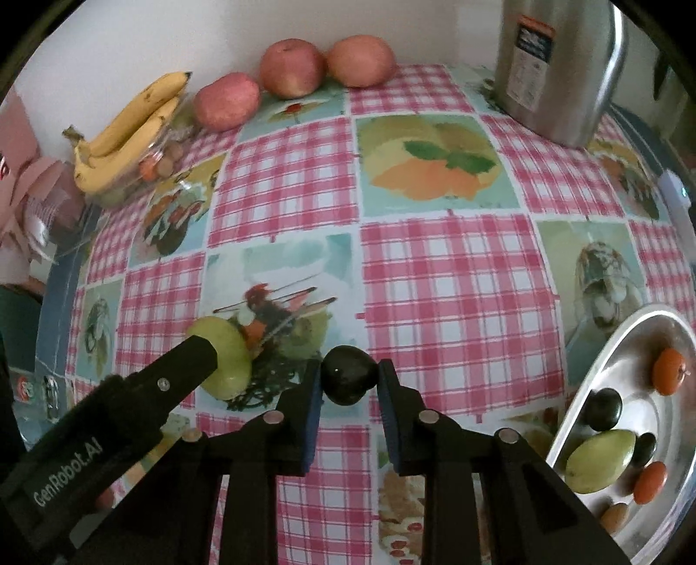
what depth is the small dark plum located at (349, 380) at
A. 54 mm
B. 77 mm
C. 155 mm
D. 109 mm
D.

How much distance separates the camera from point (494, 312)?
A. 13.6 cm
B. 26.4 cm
A.

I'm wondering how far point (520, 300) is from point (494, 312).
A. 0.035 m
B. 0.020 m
B.

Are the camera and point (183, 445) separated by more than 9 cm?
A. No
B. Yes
A.

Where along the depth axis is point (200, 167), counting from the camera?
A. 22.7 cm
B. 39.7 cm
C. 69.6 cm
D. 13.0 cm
A.

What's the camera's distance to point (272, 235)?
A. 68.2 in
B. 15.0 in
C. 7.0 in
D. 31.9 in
C.

